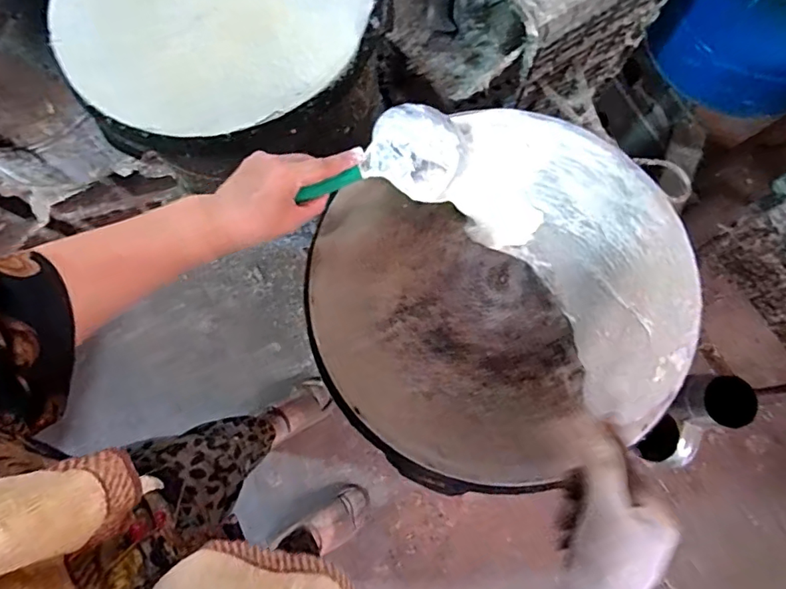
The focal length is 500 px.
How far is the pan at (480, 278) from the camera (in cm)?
51.0
